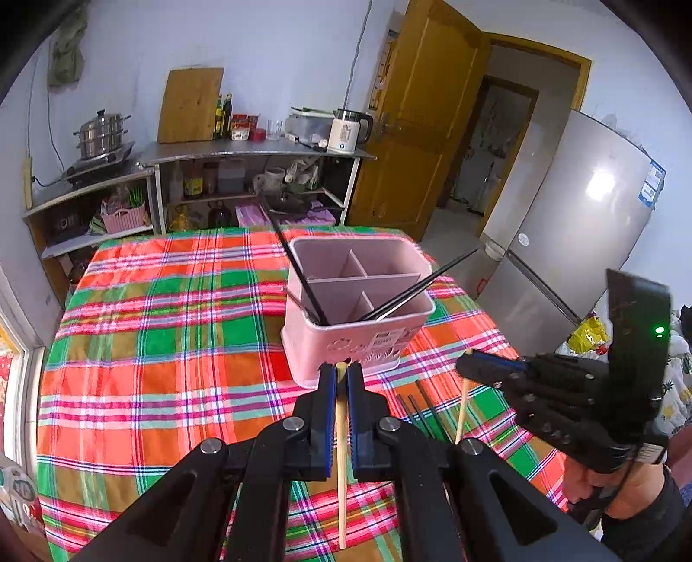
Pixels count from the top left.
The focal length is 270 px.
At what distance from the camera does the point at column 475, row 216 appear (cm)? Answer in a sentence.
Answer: Measured from the camera, the point at column 475, row 216 is 347.5cm away.
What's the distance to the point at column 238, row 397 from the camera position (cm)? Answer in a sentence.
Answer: From the lens, the point at column 238, row 397 is about 26.5cm away.
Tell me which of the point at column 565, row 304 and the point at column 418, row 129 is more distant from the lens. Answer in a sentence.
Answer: Depth comparison of the point at column 565, row 304 and the point at column 418, row 129: the farther is the point at column 418, row 129.
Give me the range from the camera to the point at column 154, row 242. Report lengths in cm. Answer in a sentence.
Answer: From where the picture was taken, the point at column 154, row 242 is about 42.9cm away.
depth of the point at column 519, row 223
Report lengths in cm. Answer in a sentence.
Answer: The z-distance from the camera to the point at column 519, row 223 is 234.5cm.
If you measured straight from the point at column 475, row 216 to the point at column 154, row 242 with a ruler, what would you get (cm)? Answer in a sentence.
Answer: The distance of the point at column 475, row 216 from the point at column 154, row 242 is about 402.8cm.
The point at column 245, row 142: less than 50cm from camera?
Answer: no
